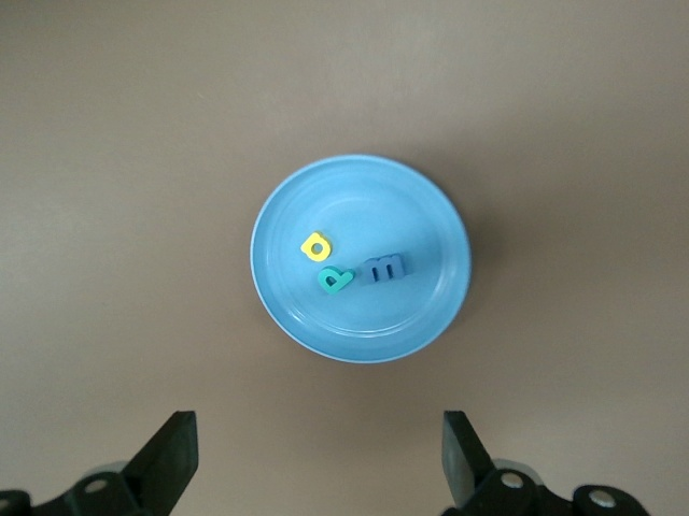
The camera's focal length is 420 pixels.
**Give an estimate of the distance between pixel (552, 372) and pixel (199, 240). In meters, please. Round it. Answer in JSON.**
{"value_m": 0.38}

**What's the distance to pixel (552, 372) from the camera position? In meters, please. Round it. Answer in JSON.**
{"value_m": 0.41}

**How far does pixel (60, 349) lie from the point of view of this shot? In meters, please. Round it. Answer in JSON.**
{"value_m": 0.48}

**Say which is more distant from the camera: pixel (218, 426) or pixel (608, 223). Answer in JSON.**
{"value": "pixel (218, 426)"}

**I need to know if pixel (317, 200) is closer than 0.9 m to the camera. Answer in JSON.**
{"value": true}

**need distance pixel (317, 200) to pixel (608, 223)
In meters, please. Round it. Answer in JSON.**
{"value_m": 0.26}

